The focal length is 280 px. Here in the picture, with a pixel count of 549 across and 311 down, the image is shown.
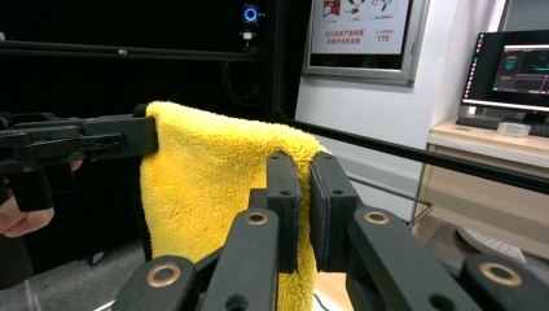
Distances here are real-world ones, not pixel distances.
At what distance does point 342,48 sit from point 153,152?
138.9 centimetres

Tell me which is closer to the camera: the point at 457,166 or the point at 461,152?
the point at 457,166

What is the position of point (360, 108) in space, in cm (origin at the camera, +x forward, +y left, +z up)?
(140.3, -43.6, 24.0)

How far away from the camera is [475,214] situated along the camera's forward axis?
117.9 centimetres

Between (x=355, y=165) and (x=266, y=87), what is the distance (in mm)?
624

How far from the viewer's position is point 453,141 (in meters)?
1.128

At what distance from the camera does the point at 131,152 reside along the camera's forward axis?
177 mm

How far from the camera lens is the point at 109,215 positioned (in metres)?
1.364

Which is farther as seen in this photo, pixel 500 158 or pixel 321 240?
pixel 500 158

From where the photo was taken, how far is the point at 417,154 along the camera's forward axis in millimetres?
980

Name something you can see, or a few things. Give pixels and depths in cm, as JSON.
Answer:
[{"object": "black frame bar", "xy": [413, 156], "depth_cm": 98.9}]

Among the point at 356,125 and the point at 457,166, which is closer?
the point at 457,166

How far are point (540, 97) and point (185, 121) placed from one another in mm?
1614

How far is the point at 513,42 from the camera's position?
1246 mm

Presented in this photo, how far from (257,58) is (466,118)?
1.029 meters

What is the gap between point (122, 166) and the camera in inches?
52.35

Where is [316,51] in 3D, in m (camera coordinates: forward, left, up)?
(1.501, -0.232, 0.562)

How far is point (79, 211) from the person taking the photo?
4.149 feet
